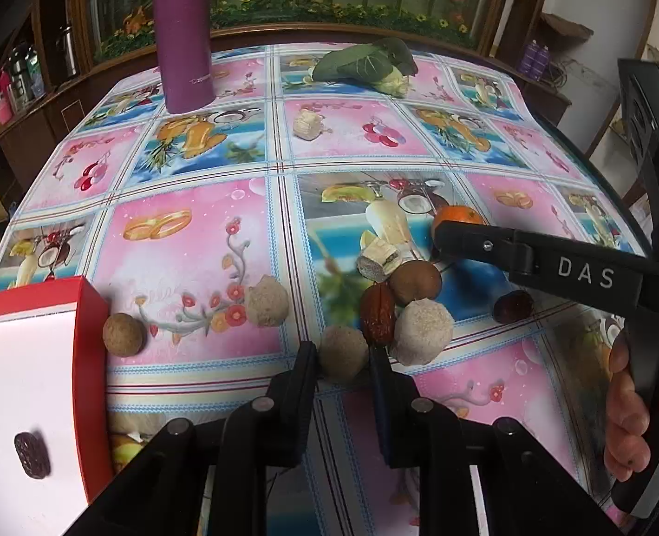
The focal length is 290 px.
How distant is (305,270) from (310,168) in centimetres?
9.2

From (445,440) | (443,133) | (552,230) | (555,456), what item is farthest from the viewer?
(443,133)

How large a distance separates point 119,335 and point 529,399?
0.213m

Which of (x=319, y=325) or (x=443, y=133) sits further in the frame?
(x=443, y=133)

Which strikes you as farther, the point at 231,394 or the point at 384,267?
the point at 384,267

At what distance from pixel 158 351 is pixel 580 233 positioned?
36.1cm

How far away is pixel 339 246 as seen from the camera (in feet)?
0.544

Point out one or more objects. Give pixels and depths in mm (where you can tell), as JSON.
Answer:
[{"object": "red box", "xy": [92, 334]}, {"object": "tablecloth", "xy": [183, 250], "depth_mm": 156}, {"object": "bigger tan ball", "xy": [422, 331], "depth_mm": 112}, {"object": "red date", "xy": [378, 314], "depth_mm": 129}]

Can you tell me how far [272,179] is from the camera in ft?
0.641

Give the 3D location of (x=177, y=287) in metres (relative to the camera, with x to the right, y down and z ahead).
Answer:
(-0.084, 0.010, 0.143)

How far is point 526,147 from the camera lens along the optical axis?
0.978 ft

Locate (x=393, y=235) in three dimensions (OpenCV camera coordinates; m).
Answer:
(0.039, -0.020, 0.175)

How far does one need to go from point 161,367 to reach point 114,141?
27.5 centimetres

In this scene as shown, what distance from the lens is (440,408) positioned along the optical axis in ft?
0.244

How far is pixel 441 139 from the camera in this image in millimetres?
260

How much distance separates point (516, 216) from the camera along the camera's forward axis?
20.2cm

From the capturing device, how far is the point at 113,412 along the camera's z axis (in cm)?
9.8

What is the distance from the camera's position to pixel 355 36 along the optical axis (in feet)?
2.801
